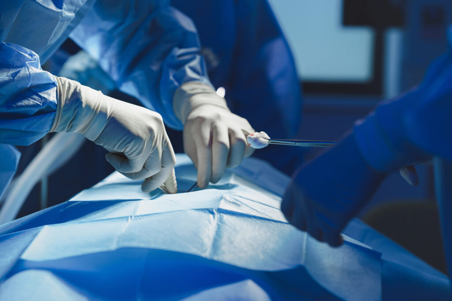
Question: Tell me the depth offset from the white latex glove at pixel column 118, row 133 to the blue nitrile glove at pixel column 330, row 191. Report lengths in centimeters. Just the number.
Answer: -18.5

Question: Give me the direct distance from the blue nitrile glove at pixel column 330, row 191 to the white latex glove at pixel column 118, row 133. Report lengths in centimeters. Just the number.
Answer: 34.1

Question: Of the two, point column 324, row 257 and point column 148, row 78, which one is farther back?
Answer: point column 148, row 78

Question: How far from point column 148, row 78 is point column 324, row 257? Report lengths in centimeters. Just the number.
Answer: 56.2

